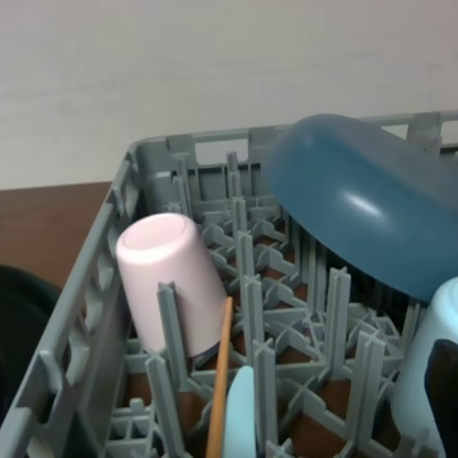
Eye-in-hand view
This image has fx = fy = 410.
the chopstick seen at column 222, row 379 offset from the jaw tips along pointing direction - 118 mm
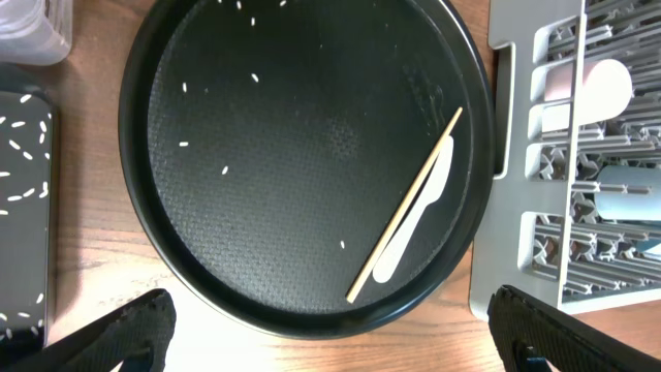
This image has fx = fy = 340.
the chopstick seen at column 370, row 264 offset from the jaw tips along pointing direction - 193 mm
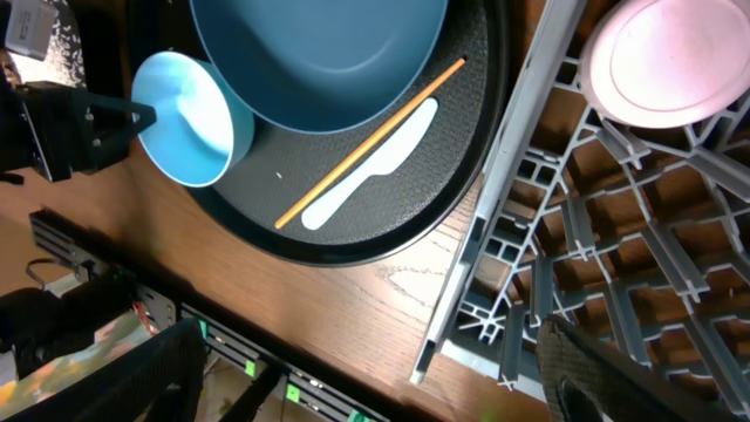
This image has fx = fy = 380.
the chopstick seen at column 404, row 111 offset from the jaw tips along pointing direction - 232 mm
